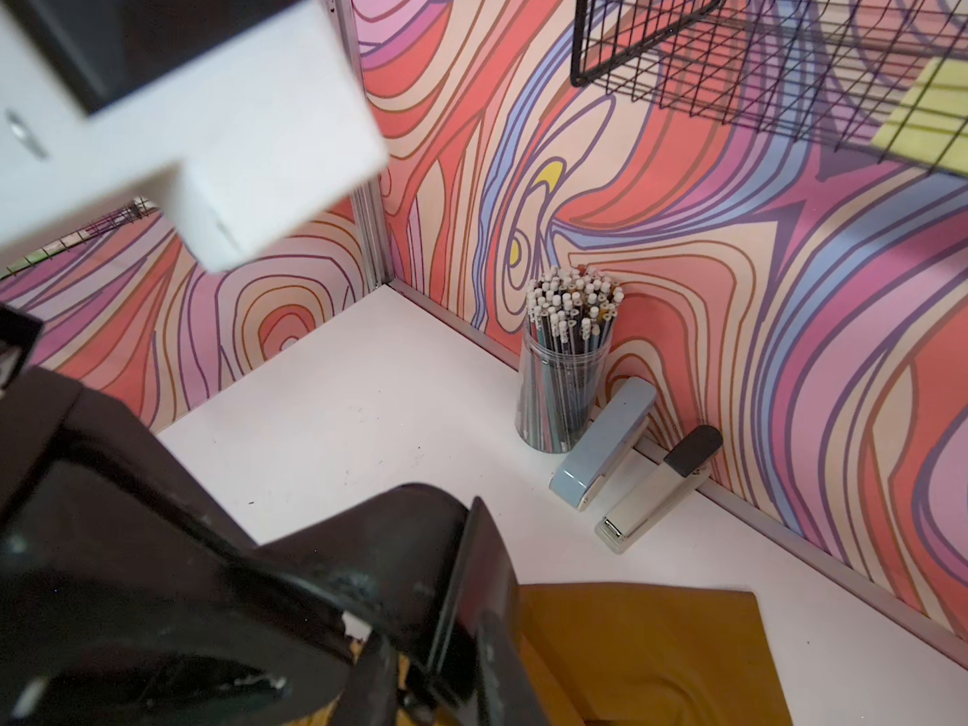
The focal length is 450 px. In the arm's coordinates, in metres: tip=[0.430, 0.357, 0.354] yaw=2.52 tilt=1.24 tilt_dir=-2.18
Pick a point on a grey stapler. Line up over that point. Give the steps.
Grey stapler: at (594, 457)
Going straight down, the gripper lands at: (445, 638)
Gap right in the image: about 0.143 m
Gap up in the image: about 0.239 m
Image right, in the arm's axes = (cos(yaw), sin(yaw)) = (cos(2.52), sin(2.52)) = (-0.813, 0.582)
Image up, in the arm's axes = (-sin(yaw), cos(yaw)) = (-0.582, -0.813)
Move = gap right * image right + gap up * image up = 0.143 * (-0.813, 0.582) + 0.239 * (-0.582, -0.813) = (-0.255, -0.111) m
Goal = tip + move = (0.430, 0.357) + (-0.255, -0.111) = (0.175, 0.246) m
Distance to move = sqrt((-0.255)^2 + (-0.111)^2) = 0.278 m
Already lined up (within 0.02 m)? 0.278 >= 0.02, so no
